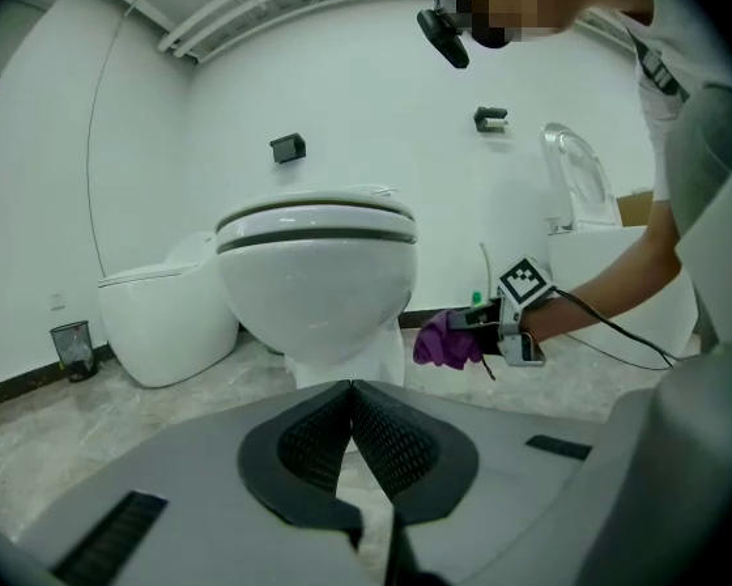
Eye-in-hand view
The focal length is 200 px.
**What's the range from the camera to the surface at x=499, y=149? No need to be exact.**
830 millimetres.

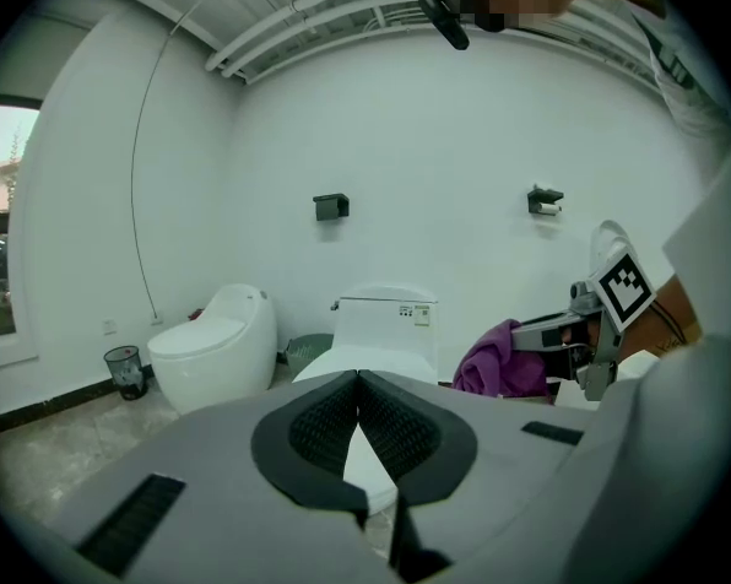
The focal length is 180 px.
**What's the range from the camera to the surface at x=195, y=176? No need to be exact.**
959 millimetres.

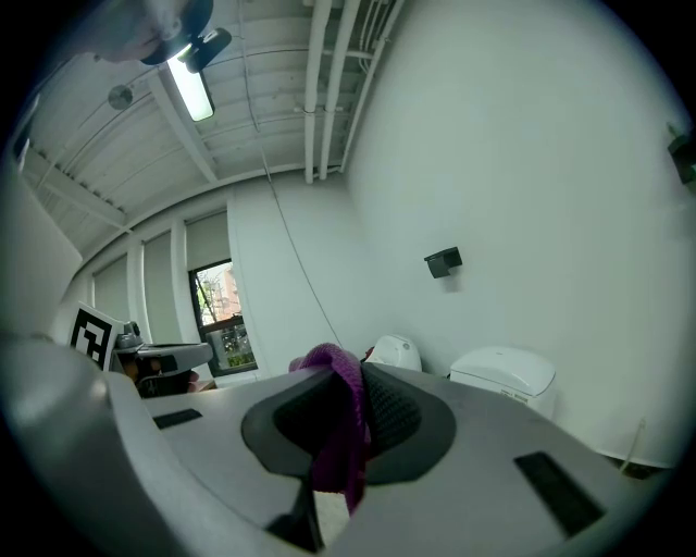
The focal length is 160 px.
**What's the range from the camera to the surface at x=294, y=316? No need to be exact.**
1700 millimetres.

